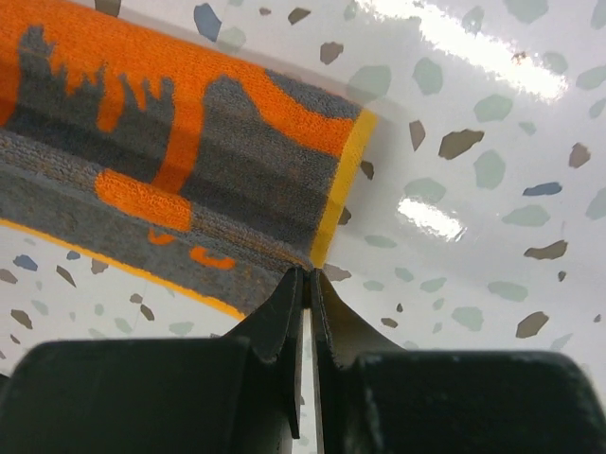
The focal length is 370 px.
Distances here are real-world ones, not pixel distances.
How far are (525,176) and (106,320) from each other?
0.280 metres

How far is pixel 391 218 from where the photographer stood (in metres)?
0.195

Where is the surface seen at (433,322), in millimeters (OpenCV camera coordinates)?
(72, 52, 218)

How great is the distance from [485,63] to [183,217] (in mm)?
145

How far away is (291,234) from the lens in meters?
0.185

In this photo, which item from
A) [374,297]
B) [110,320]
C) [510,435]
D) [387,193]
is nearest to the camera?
[510,435]

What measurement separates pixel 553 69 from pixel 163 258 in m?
0.219

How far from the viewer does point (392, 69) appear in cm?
16.4

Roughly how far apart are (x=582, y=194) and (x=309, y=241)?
13.1 cm

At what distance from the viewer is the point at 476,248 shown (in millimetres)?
193

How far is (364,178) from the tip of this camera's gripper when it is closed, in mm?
66

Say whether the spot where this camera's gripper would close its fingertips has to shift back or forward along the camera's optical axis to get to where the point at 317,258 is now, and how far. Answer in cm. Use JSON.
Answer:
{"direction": "forward", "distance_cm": 4.0}

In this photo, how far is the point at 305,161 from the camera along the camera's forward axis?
17.8 cm

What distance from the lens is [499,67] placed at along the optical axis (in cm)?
15.6

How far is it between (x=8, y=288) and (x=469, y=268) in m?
0.315

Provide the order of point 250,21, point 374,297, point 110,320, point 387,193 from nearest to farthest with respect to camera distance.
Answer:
1. point 250,21
2. point 387,193
3. point 374,297
4. point 110,320

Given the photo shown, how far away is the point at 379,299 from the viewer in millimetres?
218

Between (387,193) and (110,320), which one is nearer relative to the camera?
(387,193)

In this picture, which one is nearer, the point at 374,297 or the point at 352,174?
the point at 352,174

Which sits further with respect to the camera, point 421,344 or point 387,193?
point 421,344

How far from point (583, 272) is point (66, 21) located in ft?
0.933

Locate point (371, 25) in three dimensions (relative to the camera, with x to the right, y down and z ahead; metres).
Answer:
(0.026, -0.089, 0.158)

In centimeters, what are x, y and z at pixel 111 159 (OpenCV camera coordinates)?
(-10.6, -3.9, 19.6)

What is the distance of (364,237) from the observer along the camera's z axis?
0.202m

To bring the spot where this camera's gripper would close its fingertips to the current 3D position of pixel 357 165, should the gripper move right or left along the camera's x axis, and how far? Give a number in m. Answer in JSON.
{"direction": "right", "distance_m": 0.023}

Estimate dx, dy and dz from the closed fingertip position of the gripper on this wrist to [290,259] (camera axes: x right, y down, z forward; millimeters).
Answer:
(-7, -7, 7)

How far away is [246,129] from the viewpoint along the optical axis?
179 millimetres
